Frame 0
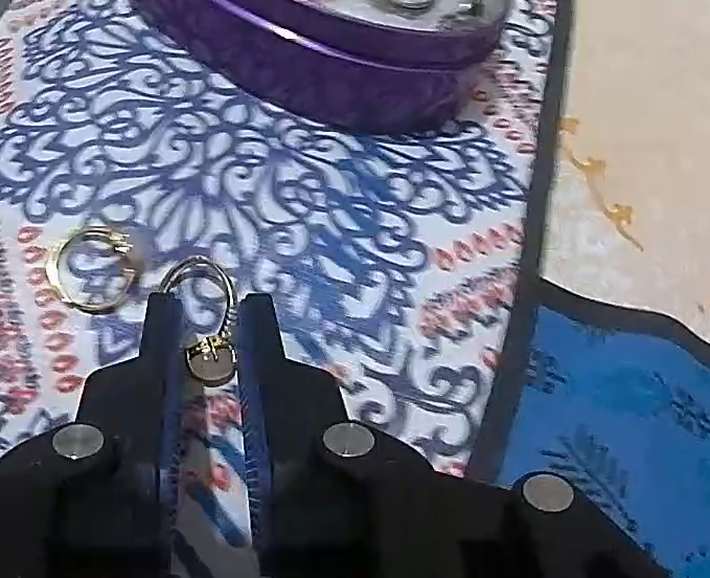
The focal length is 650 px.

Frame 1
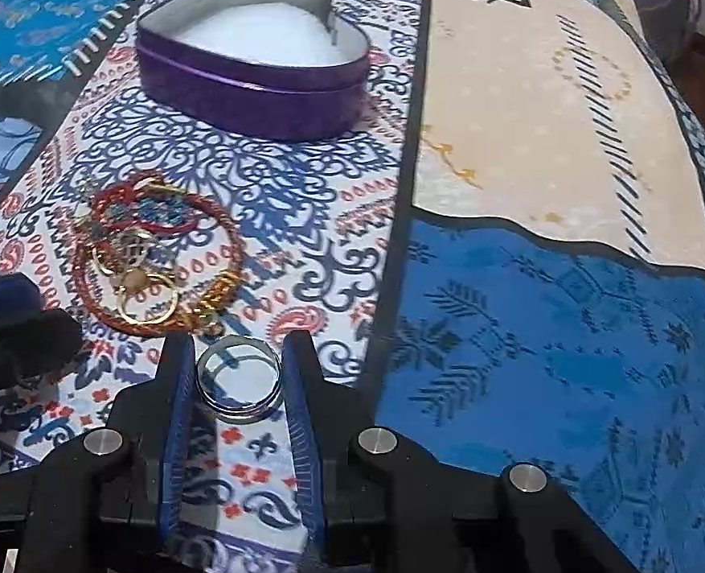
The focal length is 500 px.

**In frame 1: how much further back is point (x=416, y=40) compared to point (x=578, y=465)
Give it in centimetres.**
13.8cm

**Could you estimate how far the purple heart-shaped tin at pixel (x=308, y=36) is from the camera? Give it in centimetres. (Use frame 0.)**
13.1cm

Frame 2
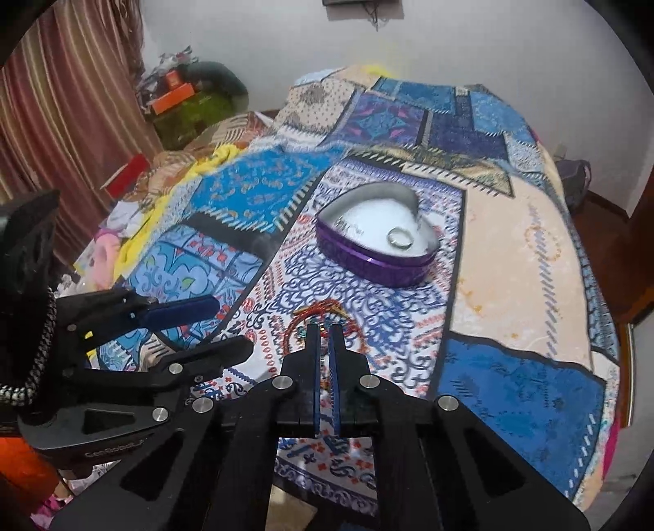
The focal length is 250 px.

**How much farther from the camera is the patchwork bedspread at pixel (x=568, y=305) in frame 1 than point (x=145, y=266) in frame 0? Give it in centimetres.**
2.1cm

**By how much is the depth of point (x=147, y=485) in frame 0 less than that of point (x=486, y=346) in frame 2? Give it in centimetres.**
6.9cm

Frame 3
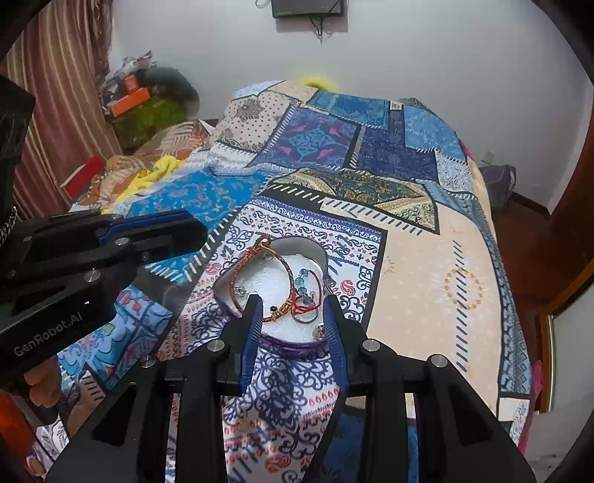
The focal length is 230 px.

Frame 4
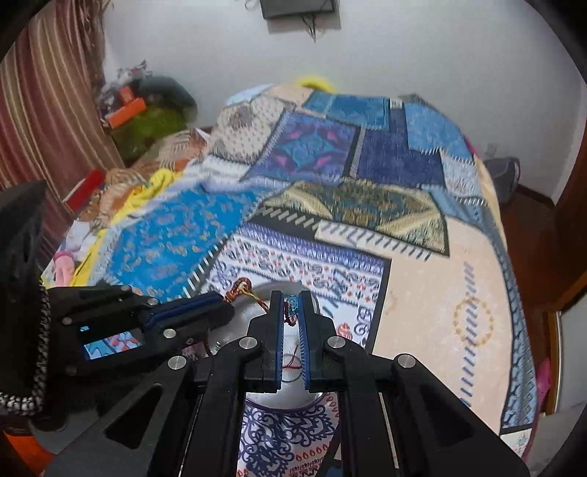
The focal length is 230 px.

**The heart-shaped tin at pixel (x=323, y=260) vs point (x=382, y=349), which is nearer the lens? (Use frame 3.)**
Point (x=382, y=349)

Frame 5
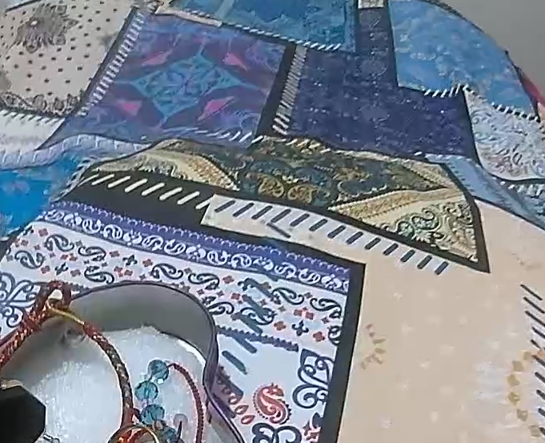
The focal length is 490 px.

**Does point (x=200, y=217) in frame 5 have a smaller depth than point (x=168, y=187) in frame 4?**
Yes

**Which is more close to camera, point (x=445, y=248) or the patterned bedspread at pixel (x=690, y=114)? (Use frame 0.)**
Point (x=445, y=248)

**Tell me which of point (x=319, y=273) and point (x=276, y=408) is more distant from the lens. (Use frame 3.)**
Point (x=319, y=273)

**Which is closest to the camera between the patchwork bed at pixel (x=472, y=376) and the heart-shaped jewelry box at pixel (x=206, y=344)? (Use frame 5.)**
The heart-shaped jewelry box

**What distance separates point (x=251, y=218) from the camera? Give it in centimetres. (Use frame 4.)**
26.3cm

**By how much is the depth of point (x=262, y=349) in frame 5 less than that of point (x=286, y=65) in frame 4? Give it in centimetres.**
84.4cm

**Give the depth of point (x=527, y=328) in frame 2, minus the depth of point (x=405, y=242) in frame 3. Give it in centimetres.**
-9.4cm

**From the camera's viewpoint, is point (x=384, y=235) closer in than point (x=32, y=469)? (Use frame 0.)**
No

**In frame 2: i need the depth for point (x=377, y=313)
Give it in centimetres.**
17.5cm

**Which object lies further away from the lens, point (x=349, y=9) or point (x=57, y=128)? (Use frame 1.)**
Point (x=349, y=9)

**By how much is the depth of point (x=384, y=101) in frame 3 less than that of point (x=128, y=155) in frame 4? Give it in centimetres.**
74.2cm

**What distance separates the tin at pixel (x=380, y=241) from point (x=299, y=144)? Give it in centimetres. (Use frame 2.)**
40.1cm

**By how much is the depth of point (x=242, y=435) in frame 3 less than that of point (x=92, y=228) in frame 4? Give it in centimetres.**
48.2cm

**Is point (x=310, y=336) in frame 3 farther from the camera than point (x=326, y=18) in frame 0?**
Yes

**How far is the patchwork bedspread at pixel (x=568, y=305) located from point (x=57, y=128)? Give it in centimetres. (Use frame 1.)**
23.2cm

